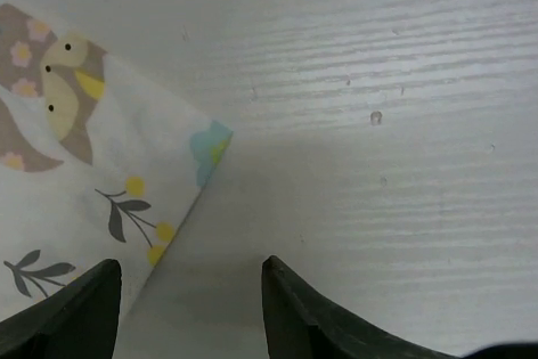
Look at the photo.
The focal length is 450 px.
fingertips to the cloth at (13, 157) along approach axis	4.0cm.
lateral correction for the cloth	Left.
